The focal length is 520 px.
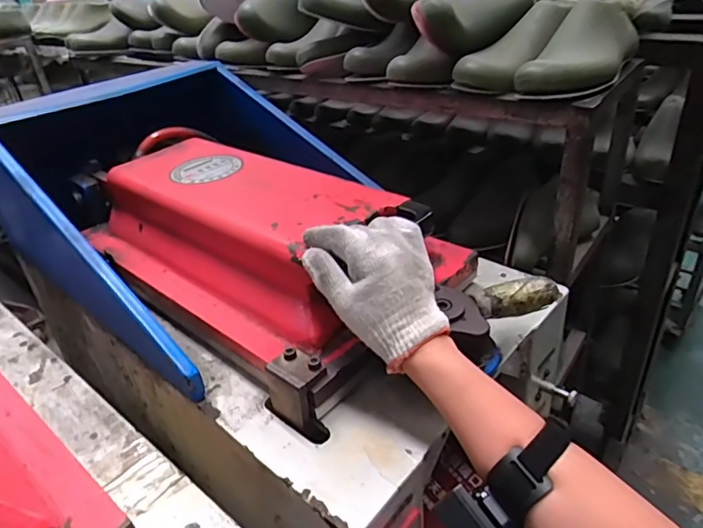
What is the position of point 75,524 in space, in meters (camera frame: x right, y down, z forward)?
(-0.199, 0.187, 0.381)

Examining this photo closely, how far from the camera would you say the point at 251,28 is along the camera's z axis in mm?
866

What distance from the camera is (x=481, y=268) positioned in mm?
667

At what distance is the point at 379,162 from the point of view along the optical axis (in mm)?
1084

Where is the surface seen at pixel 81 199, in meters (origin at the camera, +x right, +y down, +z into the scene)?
(-0.408, -0.097, 0.778)

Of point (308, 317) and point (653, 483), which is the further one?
point (653, 483)

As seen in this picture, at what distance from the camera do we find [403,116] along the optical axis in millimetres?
1152

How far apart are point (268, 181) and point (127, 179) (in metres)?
0.211

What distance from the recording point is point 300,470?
454 mm

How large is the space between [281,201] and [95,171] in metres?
0.377

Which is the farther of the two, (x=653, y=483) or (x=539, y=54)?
(x=653, y=483)

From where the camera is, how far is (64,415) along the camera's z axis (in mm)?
533

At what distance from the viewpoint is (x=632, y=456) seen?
1400 millimetres

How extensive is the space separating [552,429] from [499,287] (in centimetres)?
15.5

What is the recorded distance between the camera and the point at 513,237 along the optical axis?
2.354 feet

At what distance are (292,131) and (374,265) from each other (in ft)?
1.506

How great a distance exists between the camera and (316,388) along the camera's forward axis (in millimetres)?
477

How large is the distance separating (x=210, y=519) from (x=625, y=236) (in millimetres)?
883

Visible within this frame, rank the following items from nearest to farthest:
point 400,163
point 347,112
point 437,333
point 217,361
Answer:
point 437,333, point 217,361, point 400,163, point 347,112

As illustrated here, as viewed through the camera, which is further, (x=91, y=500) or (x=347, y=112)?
(x=347, y=112)

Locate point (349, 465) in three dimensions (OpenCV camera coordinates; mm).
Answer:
(-2, 172, 456)

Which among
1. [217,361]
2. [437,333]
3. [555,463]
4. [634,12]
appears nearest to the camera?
[555,463]

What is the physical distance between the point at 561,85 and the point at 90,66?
3.591ft
